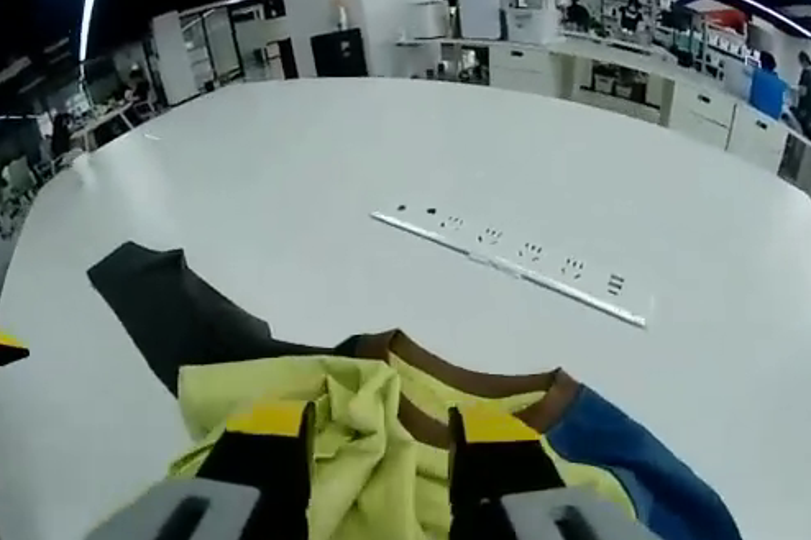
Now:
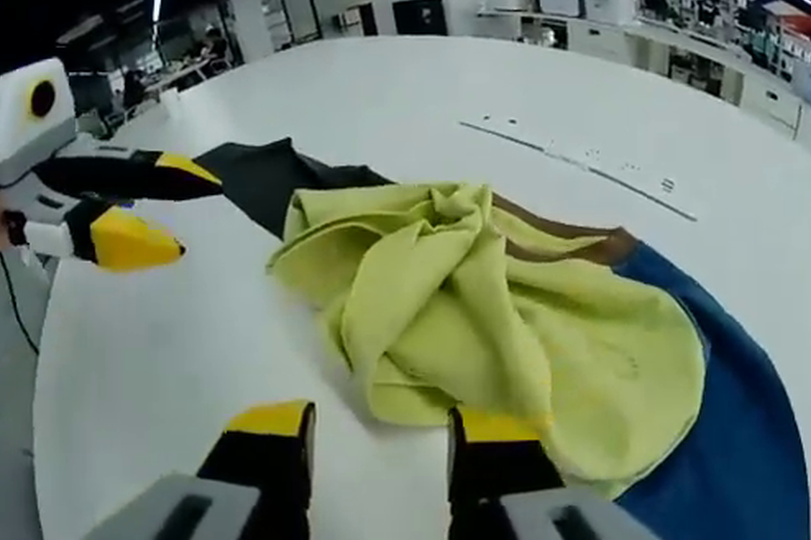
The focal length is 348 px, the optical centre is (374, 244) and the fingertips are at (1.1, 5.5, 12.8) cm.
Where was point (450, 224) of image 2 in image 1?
[351, 435]
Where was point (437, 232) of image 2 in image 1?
[336, 456]
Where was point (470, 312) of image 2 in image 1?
out of view
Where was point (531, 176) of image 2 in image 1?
[453, 293]
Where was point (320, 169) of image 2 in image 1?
[212, 307]
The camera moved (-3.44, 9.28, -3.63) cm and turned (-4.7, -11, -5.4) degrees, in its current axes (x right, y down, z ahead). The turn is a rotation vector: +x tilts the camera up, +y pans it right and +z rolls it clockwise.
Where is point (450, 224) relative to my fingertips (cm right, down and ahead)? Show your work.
Same point in image 1: (351, 435)
Lens distortion: too large to triangulate
Estimated depth: about 19.2 cm
Right of the camera = (x - centre x) * depth / focal length = (450 - 374) * 19.2 / 348 = 4.2 cm
Down from the camera = (y - centre y) * depth / focal length = (224 - 244) * 19.2 / 348 = -1.1 cm
From the fingertips = (right, down, depth) - fingertips = (4.2, -1.1, 19.2) - (1.1, 5.5, 12.8) = (3.1, -6.6, 6.4) cm
Between the fingers? no
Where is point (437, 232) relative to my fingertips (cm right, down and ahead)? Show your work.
Same point in image 1: (336, 456)
Lens distortion: too large to triangulate
Estimated depth: about 17.7 cm
Right of the camera = (x - centre x) * depth / focal length = (437 - 374) * 17.7 / 348 = 3.2 cm
Down from the camera = (y - centre y) * depth / focal length = (232 - 244) * 17.7 / 348 = -0.6 cm
From the fingertips = (right, down, depth) - fingertips = (3.2, -0.6, 17.7) - (1.1, 5.5, 12.8) = (2.1, -6.1, 4.9) cm
Between the fingers? no
